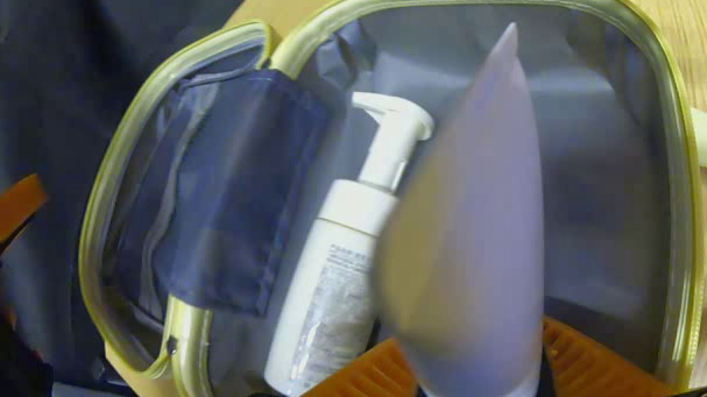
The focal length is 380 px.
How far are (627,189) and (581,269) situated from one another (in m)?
0.054

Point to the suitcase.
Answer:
[637,77]

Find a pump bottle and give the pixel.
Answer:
(340, 252)

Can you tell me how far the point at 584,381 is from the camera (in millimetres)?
82

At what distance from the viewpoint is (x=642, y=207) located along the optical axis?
154 mm

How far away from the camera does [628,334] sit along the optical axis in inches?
5.44

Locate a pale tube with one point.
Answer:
[475, 241]

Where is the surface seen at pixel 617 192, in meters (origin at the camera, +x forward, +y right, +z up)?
(0.164, 0.134, 0.003)

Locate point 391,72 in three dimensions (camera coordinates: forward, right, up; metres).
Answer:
(0.225, 0.021, 0.087)

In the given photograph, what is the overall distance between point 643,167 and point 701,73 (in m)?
0.115

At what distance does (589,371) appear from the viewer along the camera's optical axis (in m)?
0.085

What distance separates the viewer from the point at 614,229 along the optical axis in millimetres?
161

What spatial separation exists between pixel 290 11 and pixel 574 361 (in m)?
0.531

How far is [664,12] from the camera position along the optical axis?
19.3 cm

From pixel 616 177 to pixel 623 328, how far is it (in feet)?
0.299

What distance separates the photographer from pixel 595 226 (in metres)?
0.167

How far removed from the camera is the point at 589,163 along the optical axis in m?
0.174
